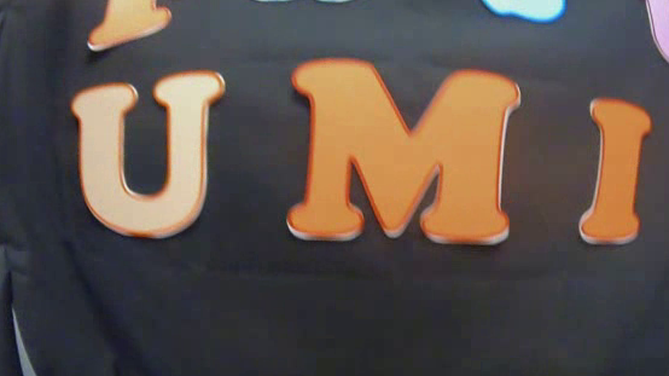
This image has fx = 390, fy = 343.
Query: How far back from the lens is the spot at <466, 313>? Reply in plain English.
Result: About 494 millimeters from the camera.
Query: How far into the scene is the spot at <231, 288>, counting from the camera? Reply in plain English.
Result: Roughly 518 millimeters from the viewpoint.
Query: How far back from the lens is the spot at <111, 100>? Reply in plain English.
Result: The depth is 512 millimeters.
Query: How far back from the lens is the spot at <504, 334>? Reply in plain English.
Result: Around 498 millimeters.
